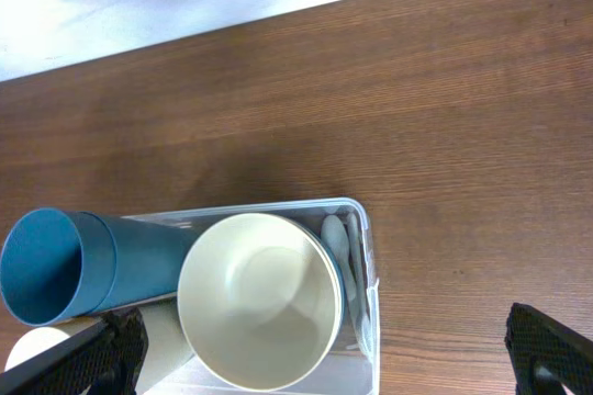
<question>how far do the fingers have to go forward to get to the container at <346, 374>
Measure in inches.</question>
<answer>8.4 in.</answer>
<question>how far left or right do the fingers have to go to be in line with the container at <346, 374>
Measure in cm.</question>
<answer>Right 3.2 cm.</answer>
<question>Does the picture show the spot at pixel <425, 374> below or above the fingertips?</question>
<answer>Below.</answer>
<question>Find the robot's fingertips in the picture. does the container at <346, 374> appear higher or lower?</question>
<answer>Lower.</answer>
